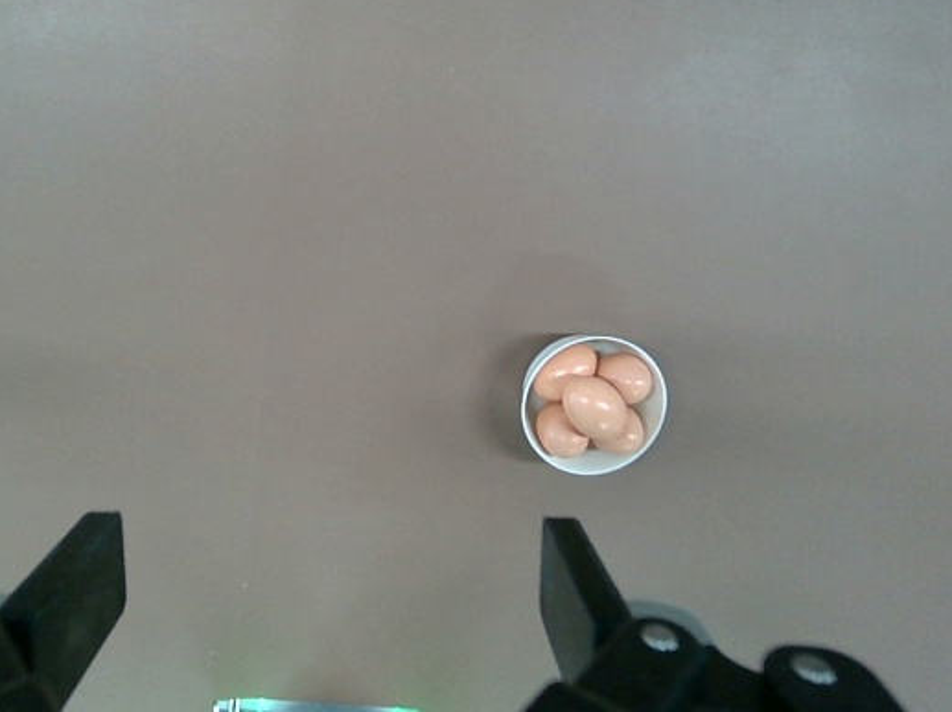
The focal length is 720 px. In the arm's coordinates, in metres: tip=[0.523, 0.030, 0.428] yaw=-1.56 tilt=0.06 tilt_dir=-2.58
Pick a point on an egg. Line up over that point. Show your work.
Egg: at (575, 361)
Spot straight below the gripper: (350, 257)
Offset right in the picture ≈ 0.180 m
Offset up in the picture ≈ -0.083 m
Picture right, in the arm's axes = (cos(yaw), sin(yaw)) = (cos(-1.56), sin(-1.56)) = (0.011, -1.000)
Picture up, in the arm's axes = (-sin(yaw), cos(yaw)) = (1.000, 0.011)
Move = offset right × picture right + offset up × picture up = 0.180 × (0.011, -1.000) + (-0.083) × (1.000, 0.011) = (-0.081, -0.181) m
Goal = tip + move = (0.523, 0.030) + (-0.081, -0.181) = (0.442, -0.151) m
Length of the move = √((-0.081)² + (-0.181)²) = 0.198 m
Lined up to begin with (within 0.02 m)? 0.198 ≥ 0.02, so no
